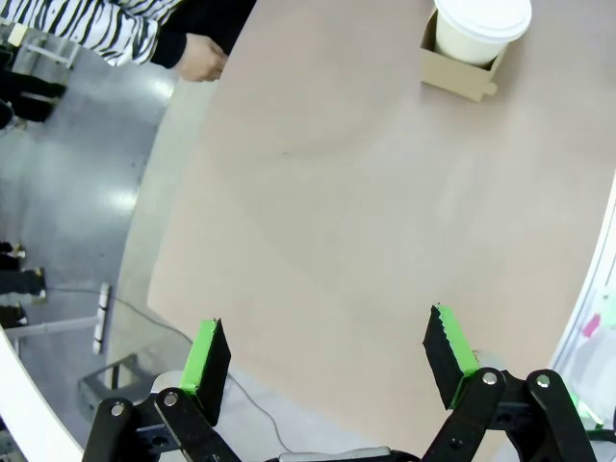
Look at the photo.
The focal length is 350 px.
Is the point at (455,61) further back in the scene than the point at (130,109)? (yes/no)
No
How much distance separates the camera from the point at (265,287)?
487 millimetres
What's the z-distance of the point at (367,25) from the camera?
438 millimetres
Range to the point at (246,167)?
503 millimetres
